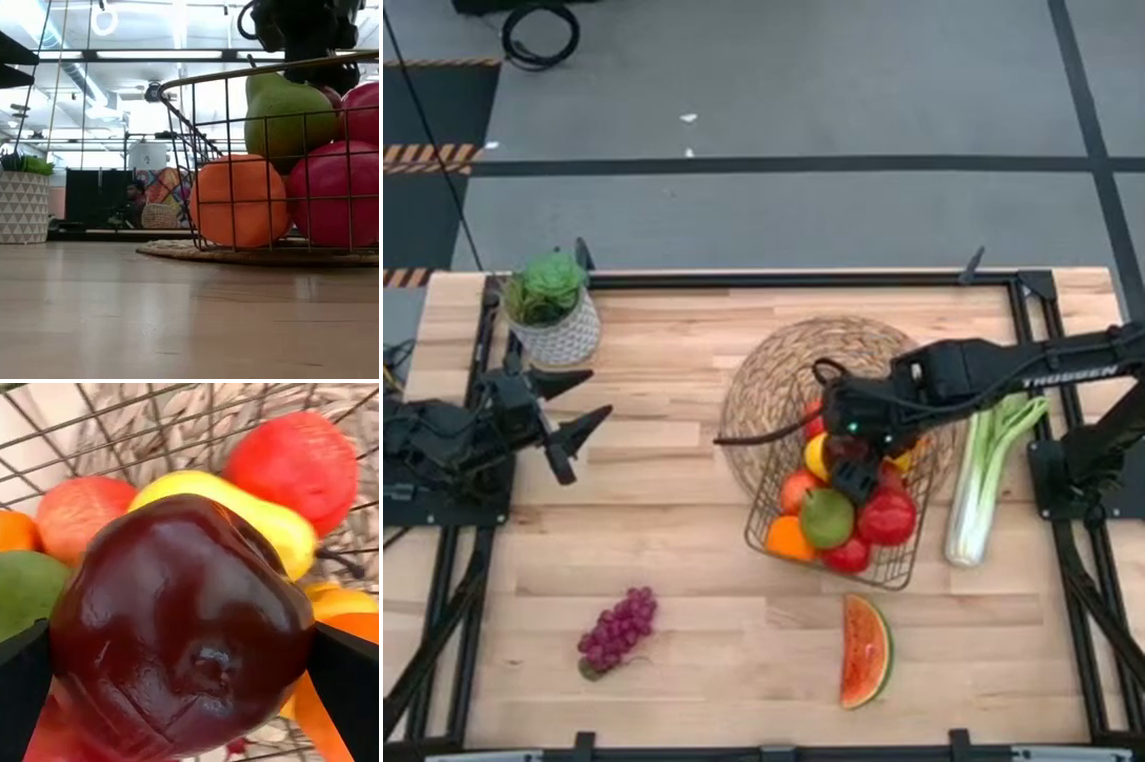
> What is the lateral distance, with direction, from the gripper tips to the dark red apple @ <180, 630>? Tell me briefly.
Around 0.4 centimetres to the left.
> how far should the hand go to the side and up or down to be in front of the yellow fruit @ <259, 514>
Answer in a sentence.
I'd say 3.4 centimetres to the right and 2.9 centimetres up.
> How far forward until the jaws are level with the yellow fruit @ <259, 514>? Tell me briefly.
The yellow fruit @ <259, 514>: 4.7 centimetres.
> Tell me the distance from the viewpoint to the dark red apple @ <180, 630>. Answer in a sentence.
The camera is 7.9 centimetres from the dark red apple @ <180, 630>.
